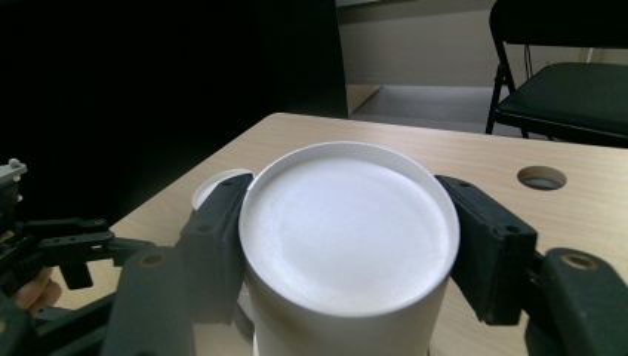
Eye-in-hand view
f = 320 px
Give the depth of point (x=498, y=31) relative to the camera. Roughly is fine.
~89 centimeters.

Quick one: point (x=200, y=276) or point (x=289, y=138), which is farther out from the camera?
Point (x=289, y=138).

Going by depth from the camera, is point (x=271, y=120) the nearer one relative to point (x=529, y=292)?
Nope.

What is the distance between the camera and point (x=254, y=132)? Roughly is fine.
~70 centimeters.

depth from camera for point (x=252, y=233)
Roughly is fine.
~8 centimeters.

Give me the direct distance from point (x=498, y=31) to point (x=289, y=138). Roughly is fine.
~70 centimeters.

